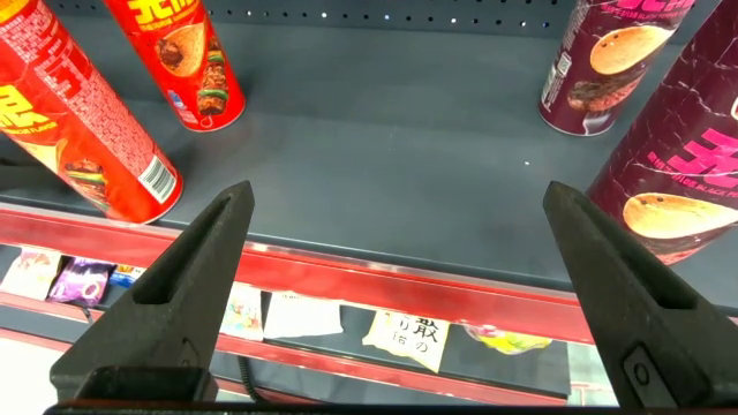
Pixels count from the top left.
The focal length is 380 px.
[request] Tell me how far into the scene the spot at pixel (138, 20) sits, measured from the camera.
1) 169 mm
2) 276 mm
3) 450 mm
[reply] 2)
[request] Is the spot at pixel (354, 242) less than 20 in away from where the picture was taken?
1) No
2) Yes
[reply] 2)
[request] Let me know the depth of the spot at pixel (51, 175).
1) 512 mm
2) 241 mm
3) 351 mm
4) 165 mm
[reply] 3)
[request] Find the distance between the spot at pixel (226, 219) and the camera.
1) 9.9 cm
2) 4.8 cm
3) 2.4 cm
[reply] 1)
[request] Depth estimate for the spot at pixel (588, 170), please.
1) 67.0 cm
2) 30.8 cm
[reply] 2)
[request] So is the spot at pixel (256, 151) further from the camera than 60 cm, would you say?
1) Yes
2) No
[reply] 2)
